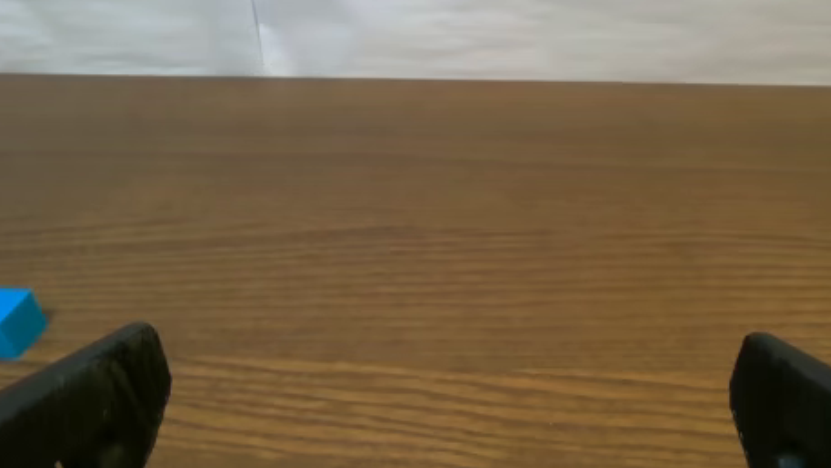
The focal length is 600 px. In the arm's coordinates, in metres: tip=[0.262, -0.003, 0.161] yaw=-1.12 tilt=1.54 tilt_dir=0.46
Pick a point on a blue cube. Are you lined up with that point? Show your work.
Blue cube: at (0, 320)
Spot straight below the gripper: below the picture
Error right in the picture: about -0.240 m
Error up in the picture: about 0.157 m
Picture right, in the arm's axes = (cos(yaw), sin(yaw)) = (cos(-1.12), sin(-1.12)) = (0.436, -0.900)
Picture up, in the arm's axes = (-sin(yaw), cos(yaw)) = (0.900, 0.436)
Move = error right * picture right + error up * picture up = -0.240 * (0.436, -0.900) + 0.157 * (0.900, 0.436) = (0.037, 0.284) m
Target = tip + move = (0.262, -0.003) + (0.037, 0.284) = (0.299, 0.281) m
Length of the move = sqrt(0.037^2 + 0.284^2) = 0.286 m
Lined up (within 0.02 m)? 0.286 >= 0.02, so no
